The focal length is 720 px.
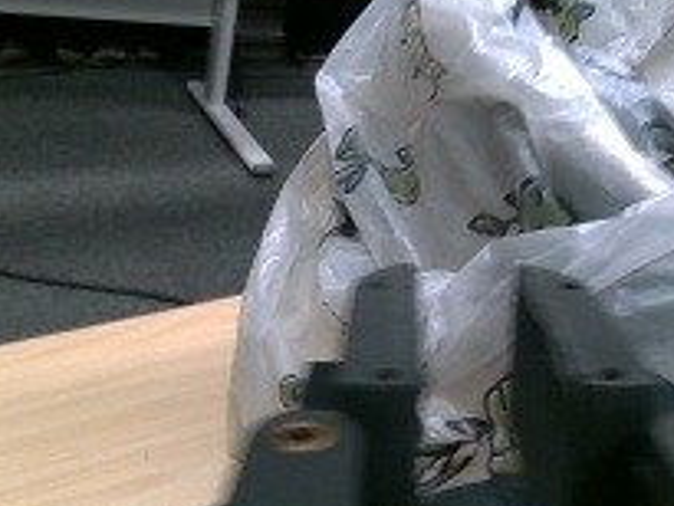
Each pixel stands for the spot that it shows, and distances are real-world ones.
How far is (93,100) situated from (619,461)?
2165 millimetres

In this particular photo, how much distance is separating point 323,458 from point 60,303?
140.7 centimetres

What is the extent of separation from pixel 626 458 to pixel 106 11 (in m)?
2.06

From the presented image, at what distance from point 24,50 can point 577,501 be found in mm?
2360

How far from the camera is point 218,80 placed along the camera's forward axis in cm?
213.1

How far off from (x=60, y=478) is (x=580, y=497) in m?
0.32

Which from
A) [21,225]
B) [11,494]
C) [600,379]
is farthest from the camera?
[21,225]

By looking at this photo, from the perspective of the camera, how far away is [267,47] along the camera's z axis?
8.615ft

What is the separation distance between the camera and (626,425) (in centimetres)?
7.1

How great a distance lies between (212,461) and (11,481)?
0.298ft

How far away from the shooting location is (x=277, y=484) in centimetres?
6.1

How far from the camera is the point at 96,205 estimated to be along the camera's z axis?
166.3 cm

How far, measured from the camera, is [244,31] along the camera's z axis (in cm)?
252.7

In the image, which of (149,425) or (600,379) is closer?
(600,379)

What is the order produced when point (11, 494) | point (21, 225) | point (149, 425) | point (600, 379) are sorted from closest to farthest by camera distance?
point (600, 379) → point (11, 494) → point (149, 425) → point (21, 225)

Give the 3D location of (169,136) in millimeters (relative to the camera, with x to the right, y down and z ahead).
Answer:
(-446, -313, 2002)

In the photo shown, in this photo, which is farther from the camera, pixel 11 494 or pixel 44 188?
pixel 44 188

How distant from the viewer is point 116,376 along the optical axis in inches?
15.83

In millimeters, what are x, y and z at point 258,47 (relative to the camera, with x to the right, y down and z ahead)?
(-269, -721, 2597)

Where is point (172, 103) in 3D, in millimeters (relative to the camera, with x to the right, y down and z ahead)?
(-476, -437, 2184)

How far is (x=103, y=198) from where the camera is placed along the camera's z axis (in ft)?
5.53

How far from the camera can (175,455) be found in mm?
366
